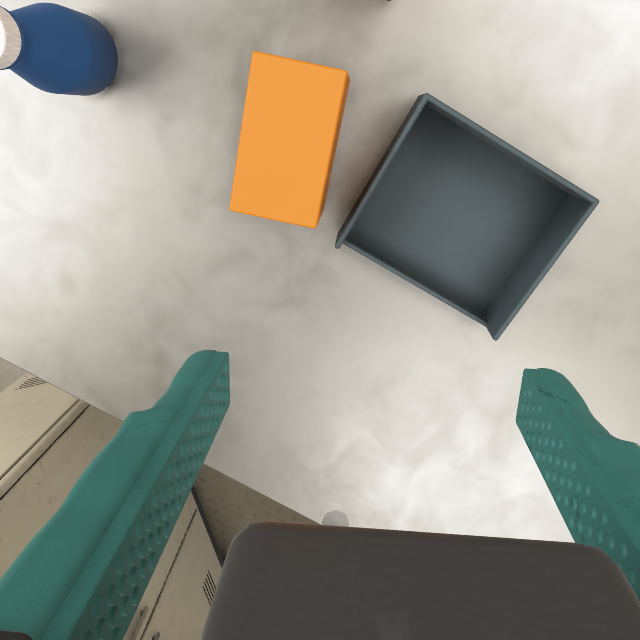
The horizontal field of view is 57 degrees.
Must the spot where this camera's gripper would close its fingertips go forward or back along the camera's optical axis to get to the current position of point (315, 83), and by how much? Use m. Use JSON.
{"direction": "forward", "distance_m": 0.198}

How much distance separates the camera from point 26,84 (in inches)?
17.69

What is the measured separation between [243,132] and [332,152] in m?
0.059

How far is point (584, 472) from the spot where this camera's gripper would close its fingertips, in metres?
0.064

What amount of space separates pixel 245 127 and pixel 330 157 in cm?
5.7

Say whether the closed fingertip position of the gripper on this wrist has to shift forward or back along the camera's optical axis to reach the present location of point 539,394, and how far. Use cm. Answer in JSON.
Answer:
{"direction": "back", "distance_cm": 2.0}

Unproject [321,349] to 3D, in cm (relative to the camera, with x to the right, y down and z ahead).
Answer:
(0.1, 2.5, 50.4)

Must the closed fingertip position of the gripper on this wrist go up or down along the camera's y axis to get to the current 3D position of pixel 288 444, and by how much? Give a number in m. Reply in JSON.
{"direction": "down", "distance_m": 0.094}

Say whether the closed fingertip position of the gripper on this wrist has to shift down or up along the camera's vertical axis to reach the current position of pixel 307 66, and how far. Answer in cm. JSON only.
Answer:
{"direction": "up", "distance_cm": 17.4}

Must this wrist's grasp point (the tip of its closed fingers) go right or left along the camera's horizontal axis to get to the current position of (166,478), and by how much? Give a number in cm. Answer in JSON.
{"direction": "left", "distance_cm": 4.4}

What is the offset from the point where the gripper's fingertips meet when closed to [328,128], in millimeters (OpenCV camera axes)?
(-9, -140, 206)

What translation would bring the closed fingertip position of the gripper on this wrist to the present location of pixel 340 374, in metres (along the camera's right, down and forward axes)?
(0.003, 0.028, 0.343)

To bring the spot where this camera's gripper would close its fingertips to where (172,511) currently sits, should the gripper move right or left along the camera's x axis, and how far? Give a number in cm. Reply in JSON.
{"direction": "left", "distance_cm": 4.4}

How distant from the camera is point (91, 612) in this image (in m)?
0.082

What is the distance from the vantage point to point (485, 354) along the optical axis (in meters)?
0.495

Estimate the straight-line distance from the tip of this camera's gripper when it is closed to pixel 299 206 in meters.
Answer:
0.244

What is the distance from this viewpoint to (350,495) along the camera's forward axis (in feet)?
1.805

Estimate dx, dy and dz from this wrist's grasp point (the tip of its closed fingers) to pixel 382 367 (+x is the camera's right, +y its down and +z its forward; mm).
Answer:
(39, 22, 338)

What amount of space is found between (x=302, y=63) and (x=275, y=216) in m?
0.096

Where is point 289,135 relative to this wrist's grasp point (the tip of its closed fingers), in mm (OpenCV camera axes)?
(-34, -136, 209)
